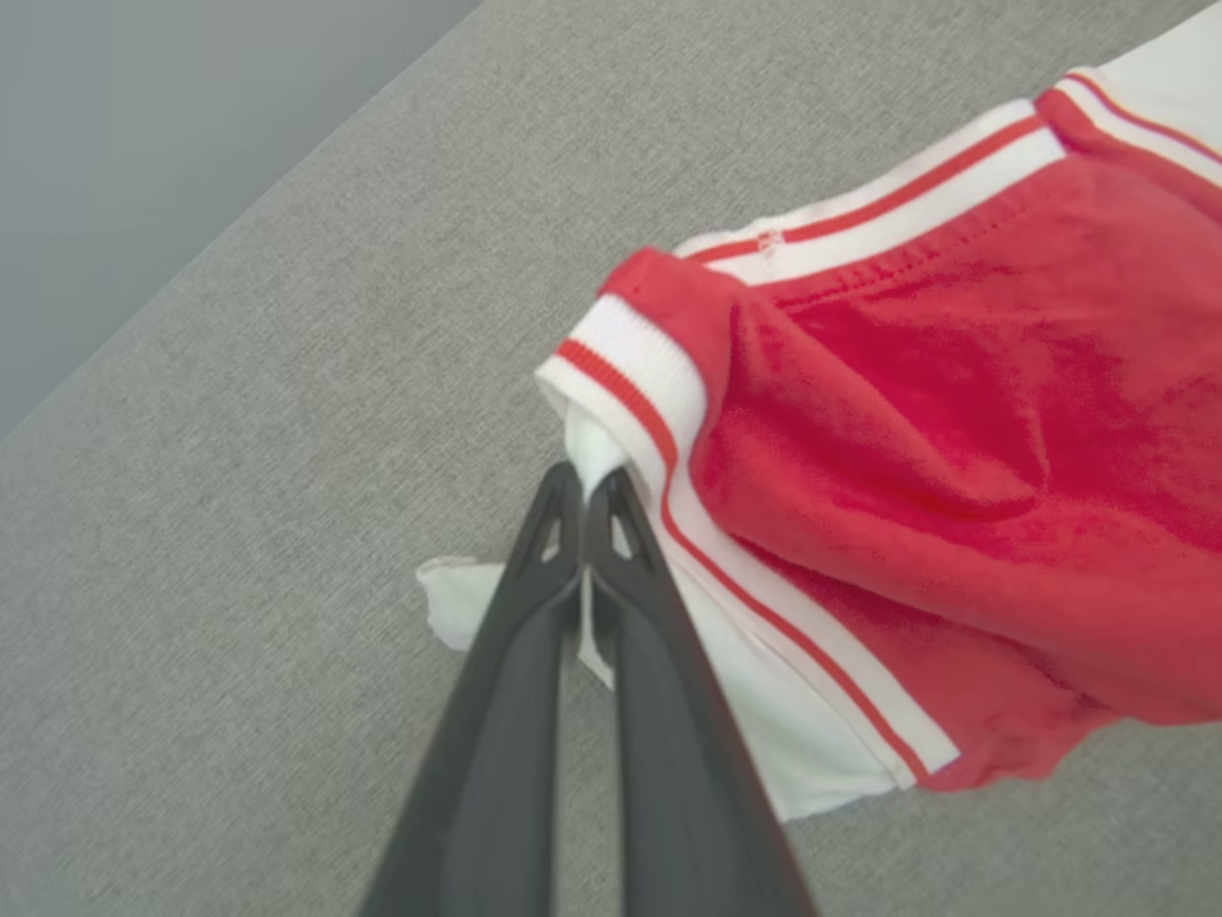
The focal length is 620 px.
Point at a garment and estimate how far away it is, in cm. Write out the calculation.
Position in the image: (980, 399)
Opposite edges: (935, 145), (1182, 722)
Apparent size = √((1182 - 935)² + (722 - 145)²) = 628 px
Real size ≈ 17.2 cm
Depth = focal length · real size / apparent size = 620 · 17.2 / 628 = 17.0 cm
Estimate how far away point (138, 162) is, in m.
0.41
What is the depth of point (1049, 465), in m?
0.16
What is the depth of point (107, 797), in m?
0.21
